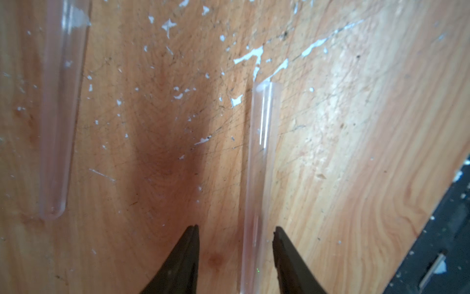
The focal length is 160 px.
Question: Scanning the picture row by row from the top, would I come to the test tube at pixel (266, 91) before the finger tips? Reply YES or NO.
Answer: YES

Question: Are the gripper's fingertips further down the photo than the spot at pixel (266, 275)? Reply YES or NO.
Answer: NO

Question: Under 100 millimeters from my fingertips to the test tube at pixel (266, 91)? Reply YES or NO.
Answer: YES

